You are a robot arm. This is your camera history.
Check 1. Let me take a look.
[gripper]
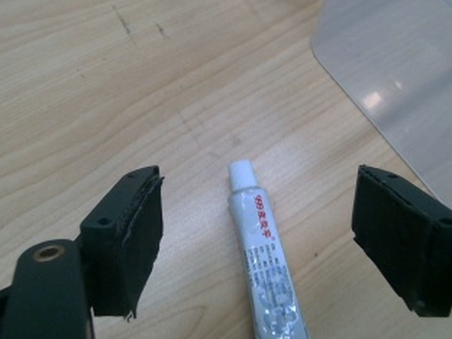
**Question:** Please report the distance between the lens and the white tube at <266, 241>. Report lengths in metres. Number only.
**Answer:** 0.159

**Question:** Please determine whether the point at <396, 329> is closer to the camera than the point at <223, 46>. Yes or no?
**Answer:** Yes

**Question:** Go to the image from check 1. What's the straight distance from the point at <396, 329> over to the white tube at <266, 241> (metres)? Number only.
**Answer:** 0.083

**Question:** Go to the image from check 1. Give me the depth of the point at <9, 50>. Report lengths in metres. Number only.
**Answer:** 0.217

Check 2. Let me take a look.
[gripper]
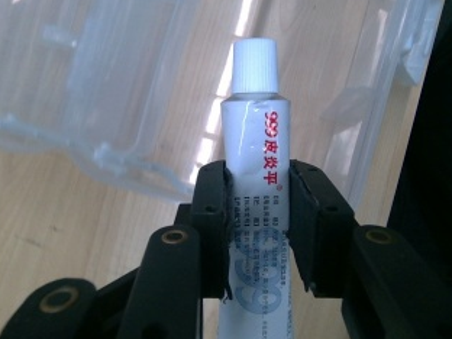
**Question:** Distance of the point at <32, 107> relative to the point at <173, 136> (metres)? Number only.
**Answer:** 0.148

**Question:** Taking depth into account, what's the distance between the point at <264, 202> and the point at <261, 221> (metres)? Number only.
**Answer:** 0.006

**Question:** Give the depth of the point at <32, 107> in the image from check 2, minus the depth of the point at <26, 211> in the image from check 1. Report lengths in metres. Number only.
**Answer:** 0.130

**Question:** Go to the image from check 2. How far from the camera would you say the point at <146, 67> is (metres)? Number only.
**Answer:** 0.303

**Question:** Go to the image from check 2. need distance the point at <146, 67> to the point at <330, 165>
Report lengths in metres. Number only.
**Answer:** 0.196

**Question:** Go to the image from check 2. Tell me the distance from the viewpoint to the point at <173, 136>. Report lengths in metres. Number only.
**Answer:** 0.298

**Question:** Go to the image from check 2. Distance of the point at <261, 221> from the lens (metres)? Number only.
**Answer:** 0.099

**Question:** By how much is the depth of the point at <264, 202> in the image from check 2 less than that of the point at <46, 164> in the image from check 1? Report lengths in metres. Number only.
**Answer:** 0.092

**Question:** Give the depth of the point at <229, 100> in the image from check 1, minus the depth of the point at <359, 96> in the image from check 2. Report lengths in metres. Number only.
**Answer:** -0.077

